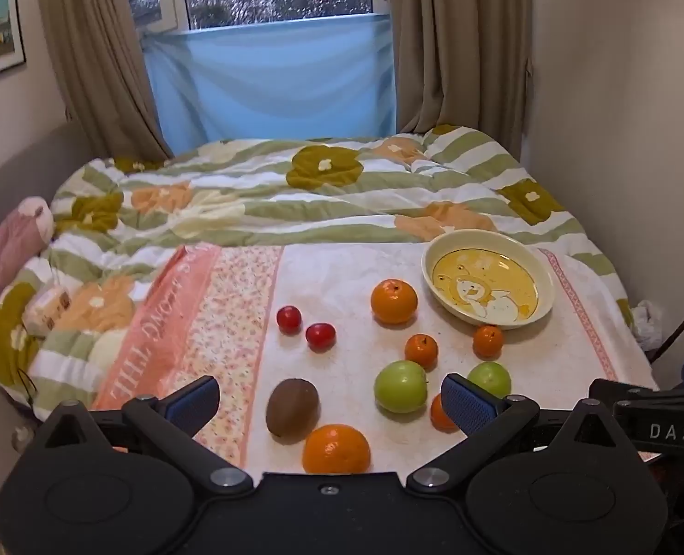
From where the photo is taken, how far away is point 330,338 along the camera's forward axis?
0.395 meters

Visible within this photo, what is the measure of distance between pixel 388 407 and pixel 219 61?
1.603 metres

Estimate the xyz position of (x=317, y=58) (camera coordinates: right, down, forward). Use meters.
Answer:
(-0.103, -0.996, 1.333)

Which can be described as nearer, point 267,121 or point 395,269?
point 395,269

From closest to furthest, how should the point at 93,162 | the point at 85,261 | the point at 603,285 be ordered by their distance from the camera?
the point at 603,285, the point at 85,261, the point at 93,162

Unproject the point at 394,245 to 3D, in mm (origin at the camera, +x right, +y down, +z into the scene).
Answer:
(86, -53, 558)

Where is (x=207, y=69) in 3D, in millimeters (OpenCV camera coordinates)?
(-608, -981, 1302)

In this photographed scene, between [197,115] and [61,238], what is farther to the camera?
[197,115]

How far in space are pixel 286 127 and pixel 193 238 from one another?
0.863m

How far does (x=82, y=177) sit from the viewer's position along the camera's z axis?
3.390 ft

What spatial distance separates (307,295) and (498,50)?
140.8cm

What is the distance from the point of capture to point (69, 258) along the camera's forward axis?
0.777 meters

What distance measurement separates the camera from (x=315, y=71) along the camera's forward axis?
1368 mm

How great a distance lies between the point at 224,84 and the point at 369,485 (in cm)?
170.1

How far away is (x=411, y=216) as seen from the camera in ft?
3.076

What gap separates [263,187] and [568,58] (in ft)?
4.138

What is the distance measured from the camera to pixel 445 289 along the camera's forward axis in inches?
18.06

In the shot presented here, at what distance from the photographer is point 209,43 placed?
48.06 inches

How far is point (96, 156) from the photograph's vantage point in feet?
4.340

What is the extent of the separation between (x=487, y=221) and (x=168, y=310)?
801 millimetres

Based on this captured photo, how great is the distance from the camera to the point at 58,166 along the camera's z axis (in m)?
1.031

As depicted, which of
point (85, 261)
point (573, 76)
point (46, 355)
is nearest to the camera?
point (46, 355)

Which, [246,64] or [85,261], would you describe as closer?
[85,261]
